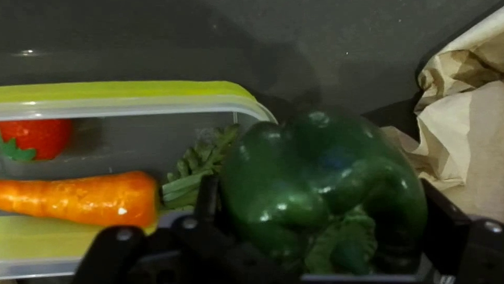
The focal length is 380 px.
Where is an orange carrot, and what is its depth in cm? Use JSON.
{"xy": [105, 200], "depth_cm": 26.2}
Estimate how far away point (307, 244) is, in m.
0.12
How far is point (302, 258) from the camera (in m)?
0.12
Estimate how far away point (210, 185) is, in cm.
14.5
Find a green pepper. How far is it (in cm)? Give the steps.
Position in the image: (320, 186)
Edges: (221, 191), (423, 193)
Span in the image = √((423 - 221)² + (193 - 191)²) = 202 px
Actual span ≈ 7.0 cm
Depth = focal length × actual span / span in the image = 380 × 7.0 / 202 = 13.2 cm
